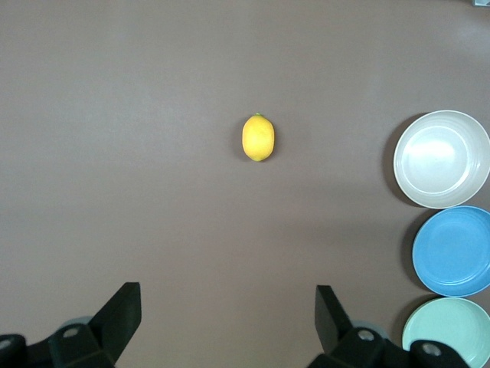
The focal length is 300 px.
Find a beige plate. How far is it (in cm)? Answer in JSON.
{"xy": [442, 159], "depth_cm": 60.7}
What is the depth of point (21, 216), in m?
0.63
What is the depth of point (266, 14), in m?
0.58
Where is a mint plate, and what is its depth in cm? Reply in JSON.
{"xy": [448, 333], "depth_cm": 65.0}
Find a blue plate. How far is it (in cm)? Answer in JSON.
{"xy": [453, 250], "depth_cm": 63.1}
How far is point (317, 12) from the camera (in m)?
0.58
